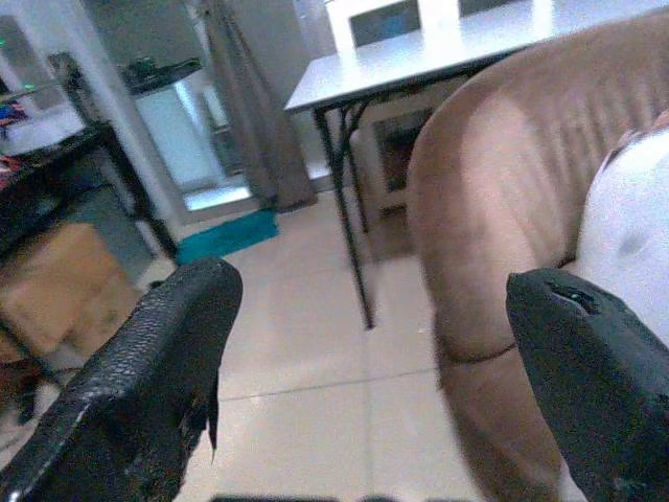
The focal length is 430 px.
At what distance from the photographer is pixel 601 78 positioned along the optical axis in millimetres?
700

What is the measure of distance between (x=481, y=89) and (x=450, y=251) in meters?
0.319

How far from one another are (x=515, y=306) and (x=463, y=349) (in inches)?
22.52

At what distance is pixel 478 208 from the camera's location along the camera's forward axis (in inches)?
23.16

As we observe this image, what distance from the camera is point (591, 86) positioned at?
70.0 cm

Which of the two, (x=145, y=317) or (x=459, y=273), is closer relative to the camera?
(x=145, y=317)

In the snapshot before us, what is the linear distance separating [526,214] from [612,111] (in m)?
0.232

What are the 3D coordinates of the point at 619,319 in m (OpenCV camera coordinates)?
(0.046, 0.011, 0.070)

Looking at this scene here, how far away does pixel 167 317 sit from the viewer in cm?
6.9

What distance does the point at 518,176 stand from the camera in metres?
0.666

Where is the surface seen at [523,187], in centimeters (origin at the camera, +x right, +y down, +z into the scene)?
(28.6, -9.7, 66.9)

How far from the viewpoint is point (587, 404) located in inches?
2.86

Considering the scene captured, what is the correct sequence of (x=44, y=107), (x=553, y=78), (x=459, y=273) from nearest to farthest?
(x=459, y=273) → (x=553, y=78) → (x=44, y=107)

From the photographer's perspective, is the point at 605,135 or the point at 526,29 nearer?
the point at 605,135

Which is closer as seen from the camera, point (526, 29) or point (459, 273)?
point (459, 273)

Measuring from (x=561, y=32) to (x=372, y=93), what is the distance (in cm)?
38.0

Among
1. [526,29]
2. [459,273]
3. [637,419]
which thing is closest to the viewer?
[637,419]

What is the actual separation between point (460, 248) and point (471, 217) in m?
0.047

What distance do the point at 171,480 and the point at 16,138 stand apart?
5.241 feet

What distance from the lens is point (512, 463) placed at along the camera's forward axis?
54.0 centimetres

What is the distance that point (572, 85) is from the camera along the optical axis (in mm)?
702

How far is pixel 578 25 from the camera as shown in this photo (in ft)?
2.759

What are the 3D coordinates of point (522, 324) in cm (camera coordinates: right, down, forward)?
(3.9, 1.6, 9.1)
